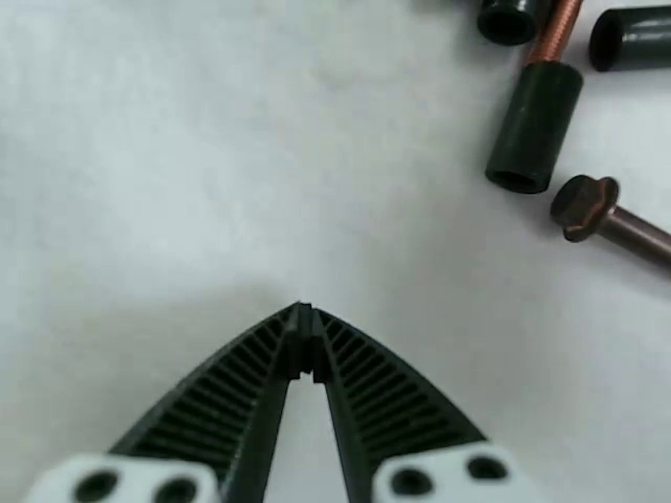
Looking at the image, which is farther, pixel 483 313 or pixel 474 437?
pixel 483 313

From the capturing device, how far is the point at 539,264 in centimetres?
14.4

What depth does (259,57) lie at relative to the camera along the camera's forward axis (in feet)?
0.50

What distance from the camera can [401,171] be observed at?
0.485 ft

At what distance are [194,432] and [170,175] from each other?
0.09 meters

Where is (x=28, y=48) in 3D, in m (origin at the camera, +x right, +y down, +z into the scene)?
(-0.100, -0.066, 0.154)

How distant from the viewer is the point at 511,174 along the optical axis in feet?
0.47

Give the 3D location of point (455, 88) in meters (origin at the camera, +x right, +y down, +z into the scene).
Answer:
(0.038, -0.052, 0.151)

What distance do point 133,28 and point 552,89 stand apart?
0.13 metres

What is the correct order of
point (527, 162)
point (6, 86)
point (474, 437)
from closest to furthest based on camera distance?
point (474, 437)
point (527, 162)
point (6, 86)

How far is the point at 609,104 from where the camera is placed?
0.15 metres

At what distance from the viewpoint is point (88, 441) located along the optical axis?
0.14m

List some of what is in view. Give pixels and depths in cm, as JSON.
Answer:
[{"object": "sleeve", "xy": [535, 126], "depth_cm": 13.4}]

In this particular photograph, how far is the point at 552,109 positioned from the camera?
0.439 feet

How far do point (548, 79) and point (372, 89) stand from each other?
52 millimetres

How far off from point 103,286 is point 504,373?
0.12m

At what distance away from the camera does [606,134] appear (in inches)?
5.87

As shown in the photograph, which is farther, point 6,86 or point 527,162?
point 6,86
